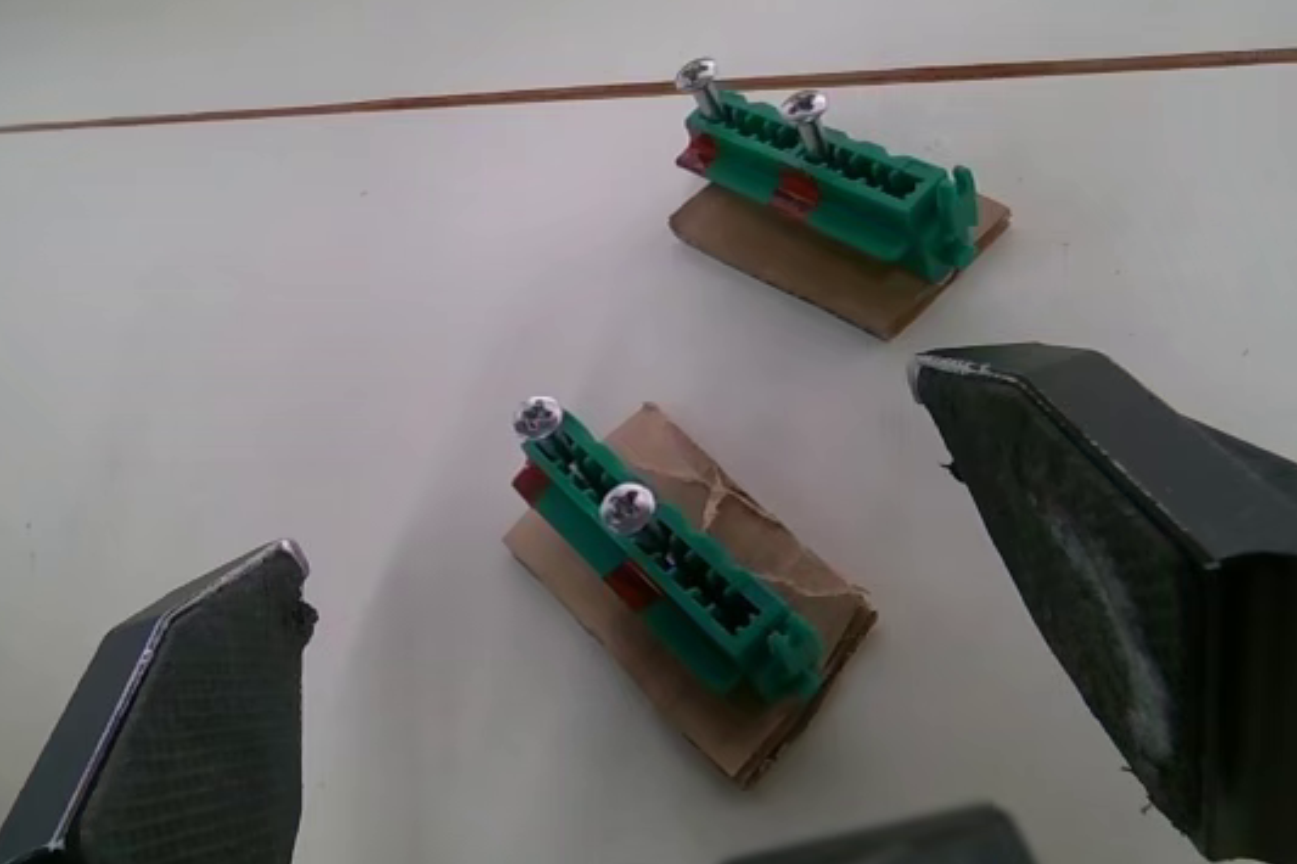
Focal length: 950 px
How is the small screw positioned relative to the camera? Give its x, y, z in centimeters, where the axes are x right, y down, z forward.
1.2, 0.9, 11.5
